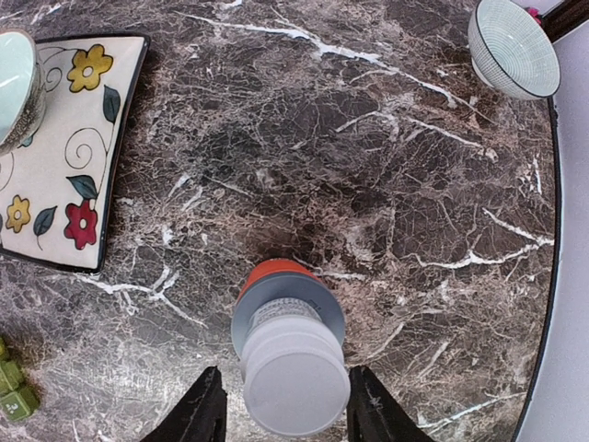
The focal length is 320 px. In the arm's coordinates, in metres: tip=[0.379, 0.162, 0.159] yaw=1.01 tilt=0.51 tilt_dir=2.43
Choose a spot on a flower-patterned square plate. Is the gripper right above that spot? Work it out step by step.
Flower-patterned square plate: pixel (56, 180)
Where the gripper would land: (287, 381)
Gap right in the picture ≈ -0.187 m
Gap up in the picture ≈ 0.096 m
Picture right, in the arm's axes = (cos(yaw), sin(yaw)) = (cos(1.01), sin(1.01)) = (0.532, 0.847)
Picture up, in the arm's axes = (-sin(yaw), cos(yaw)) = (-0.847, 0.532)
Move = gap right × picture right + gap up × picture up = -0.187 × (0.532, 0.847) + 0.096 × (-0.847, 0.532) = (-0.181, -0.107) m
New position = tip + move = (0.379, 0.162) + (-0.181, -0.107) = (0.198, 0.055) m
Length of the move = √((-0.181)² + (-0.107)²) = 0.210 m
Lined up (within 0.02 m)? 0.210 ≥ 0.02, so no
